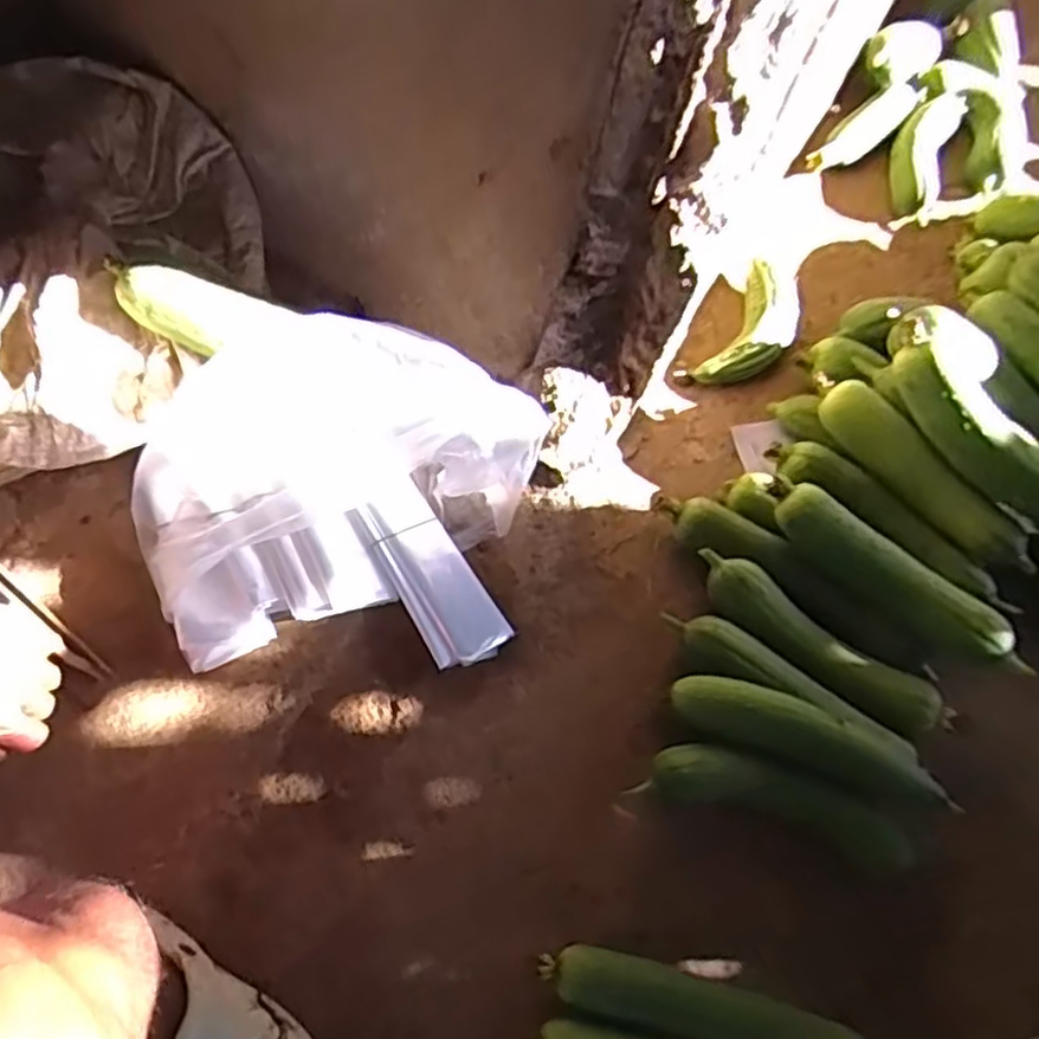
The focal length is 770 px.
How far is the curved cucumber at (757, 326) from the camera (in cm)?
81.9
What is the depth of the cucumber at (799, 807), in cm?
66.0
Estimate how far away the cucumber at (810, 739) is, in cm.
66.2
